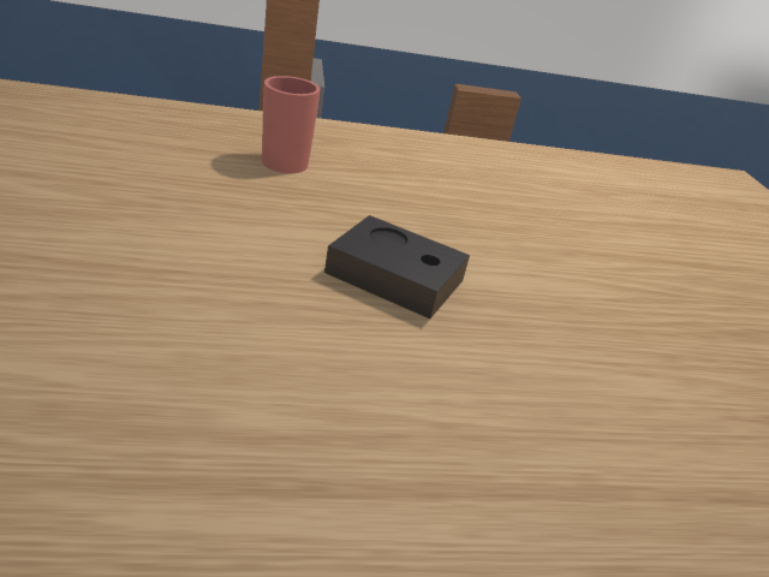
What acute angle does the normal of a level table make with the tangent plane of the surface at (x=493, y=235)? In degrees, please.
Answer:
90
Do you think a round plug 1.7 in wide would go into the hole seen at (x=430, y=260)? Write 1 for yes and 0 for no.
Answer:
0
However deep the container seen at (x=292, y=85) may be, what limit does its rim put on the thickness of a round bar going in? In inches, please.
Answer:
2.5
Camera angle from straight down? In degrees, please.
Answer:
57
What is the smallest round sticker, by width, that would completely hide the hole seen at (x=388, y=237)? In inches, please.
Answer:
1.7
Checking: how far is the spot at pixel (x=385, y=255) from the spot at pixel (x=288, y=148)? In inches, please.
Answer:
10.9
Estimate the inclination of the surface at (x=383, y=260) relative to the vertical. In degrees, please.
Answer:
90
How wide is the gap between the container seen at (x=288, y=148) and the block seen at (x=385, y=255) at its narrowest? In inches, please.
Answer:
7.4
